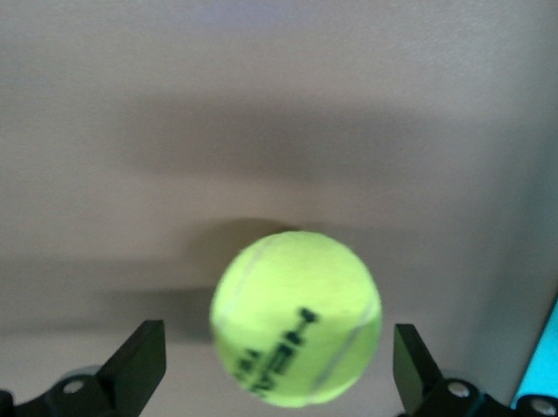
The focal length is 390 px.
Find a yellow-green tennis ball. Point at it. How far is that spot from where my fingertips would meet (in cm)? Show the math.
Where the fingertips would meet: pixel (282, 331), depth ≈ 16.4 cm
Yellow-green tennis ball: pixel (296, 316), depth ≈ 13.8 cm
Ahead = object depth − fingertip depth = 13.8 − 16.4 = -2.6 cm
Right of the fingertips ≈ 0.7 cm
Down from the fingertips ≈ -1.5 cm
Total distance = √(ahead² + right² + down²) = √((-2.6)² + 0.7² + (-1.5)²) = 3.1 cm
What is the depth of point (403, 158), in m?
0.181
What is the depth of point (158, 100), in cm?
14.7
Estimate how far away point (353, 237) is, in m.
0.189
